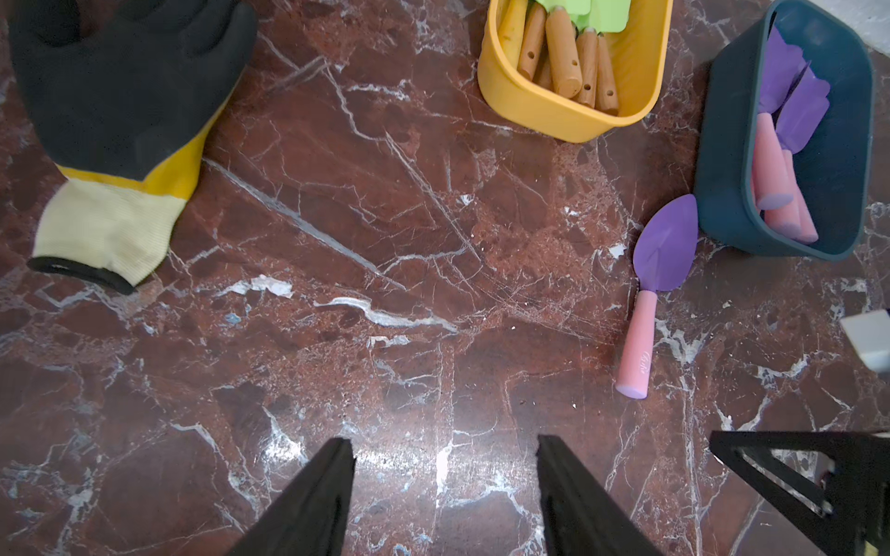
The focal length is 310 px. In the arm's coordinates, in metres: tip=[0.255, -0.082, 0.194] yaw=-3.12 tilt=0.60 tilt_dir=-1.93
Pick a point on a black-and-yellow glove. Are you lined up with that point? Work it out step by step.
Black-and-yellow glove: pixel (125, 93)
Going straight down, the gripper lands at: (391, 357)
Gap right in the image ≈ -0.182 m
Gap up in the image ≈ 0.178 m
Image right, in the arm's axes = (cos(yaw), sin(yaw)) = (cos(-3.12), sin(-3.12)) = (-1.000, -0.022)
Image up, in the arm's axes = (-sin(yaw), cos(yaw)) = (0.022, -1.000)
Move = gap right × image right + gap up × image up = -0.182 × (-1.000, -0.022) + 0.178 × (0.022, -1.000) = (0.186, -0.174) m
New position = tip + move = (0.255, -0.082) + (0.186, -0.174) = (0.441, -0.256) m
Length of the move = √(0.186² + (-0.174)²) = 0.255 m
Lined up (within 0.02 m)? 0.255 ≥ 0.02, so no
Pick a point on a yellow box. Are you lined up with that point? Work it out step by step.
Yellow box: pixel (530, 105)
Going straight down, the gripper lands at: (391, 357)
Gap right in the image ≈ 0.113 m
Gap up in the image ≈ 0.203 m
Image right, in the arm's axes = (cos(yaw), sin(yaw)) = (cos(-3.12), sin(-3.12)) = (-1.000, -0.022)
Image up, in the arm's axes = (-sin(yaw), cos(yaw)) = (0.022, -1.000)
Move = gap right × image right + gap up × image up = 0.113 × (-1.000, -0.022) + 0.203 × (0.022, -1.000) = (-0.109, -0.205) m
New position = tip + move = (0.255, -0.082) + (-0.109, -0.205) = (0.146, -0.287) m
Length of the move = √((-0.109)² + (-0.205)²) = 0.232 m
Lined up (within 0.02 m)? 0.232 ≥ 0.02, so no
